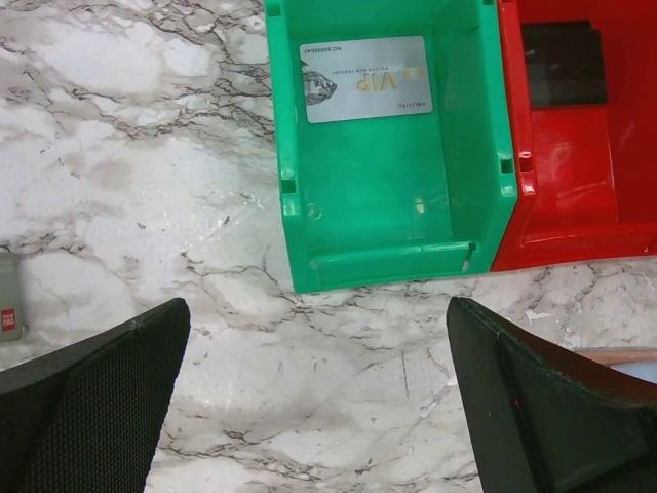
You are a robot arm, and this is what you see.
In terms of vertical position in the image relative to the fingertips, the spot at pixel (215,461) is further down.
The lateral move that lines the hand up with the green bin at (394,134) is 5 cm right.
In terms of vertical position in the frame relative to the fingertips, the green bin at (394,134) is further up.
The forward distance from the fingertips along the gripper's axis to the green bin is 17 cm.
